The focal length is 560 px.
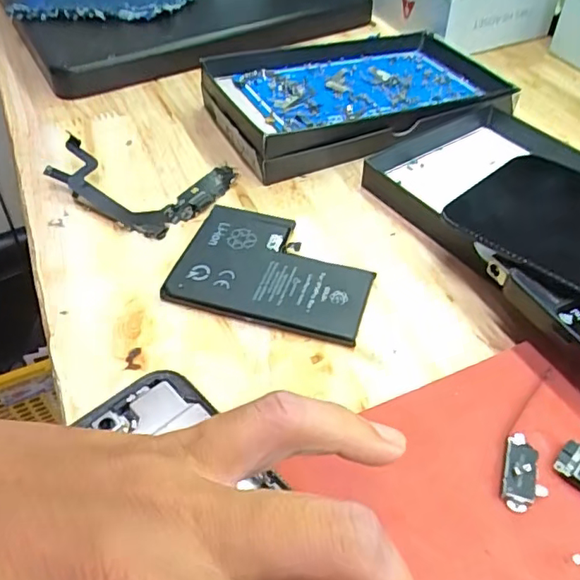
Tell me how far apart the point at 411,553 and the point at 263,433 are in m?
0.07

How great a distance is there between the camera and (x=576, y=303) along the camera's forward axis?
211mm

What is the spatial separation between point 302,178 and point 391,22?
18.7 cm

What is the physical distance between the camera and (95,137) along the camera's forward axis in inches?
13.75

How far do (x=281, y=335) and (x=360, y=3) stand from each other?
30.5cm

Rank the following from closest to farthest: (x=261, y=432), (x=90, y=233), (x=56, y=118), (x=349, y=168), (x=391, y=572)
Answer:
1. (x=391, y=572)
2. (x=261, y=432)
3. (x=90, y=233)
4. (x=349, y=168)
5. (x=56, y=118)

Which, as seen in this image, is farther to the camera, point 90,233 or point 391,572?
point 90,233

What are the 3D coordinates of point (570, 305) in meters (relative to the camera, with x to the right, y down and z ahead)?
(0.105, 0.006, 0.211)

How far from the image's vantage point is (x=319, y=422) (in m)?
0.15

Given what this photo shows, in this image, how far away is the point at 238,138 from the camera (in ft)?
1.04

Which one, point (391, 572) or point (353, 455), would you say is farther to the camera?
point (353, 455)

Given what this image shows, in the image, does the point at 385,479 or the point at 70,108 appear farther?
the point at 70,108

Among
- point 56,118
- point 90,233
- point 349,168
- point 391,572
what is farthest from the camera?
point 56,118

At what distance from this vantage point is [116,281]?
0.26 meters

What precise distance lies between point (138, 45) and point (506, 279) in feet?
0.94

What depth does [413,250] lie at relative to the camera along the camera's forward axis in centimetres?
27.5

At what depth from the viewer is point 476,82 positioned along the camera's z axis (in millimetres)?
364

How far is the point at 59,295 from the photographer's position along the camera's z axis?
25.5 centimetres

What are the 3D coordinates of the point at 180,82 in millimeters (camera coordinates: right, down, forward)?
(-75, -143, 387)

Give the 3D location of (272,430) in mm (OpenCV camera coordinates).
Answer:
(-5, 35, 141)

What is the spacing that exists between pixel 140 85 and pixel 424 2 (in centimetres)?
20.1

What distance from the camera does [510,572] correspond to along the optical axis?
17.0 centimetres

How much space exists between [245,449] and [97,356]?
4.71 inches
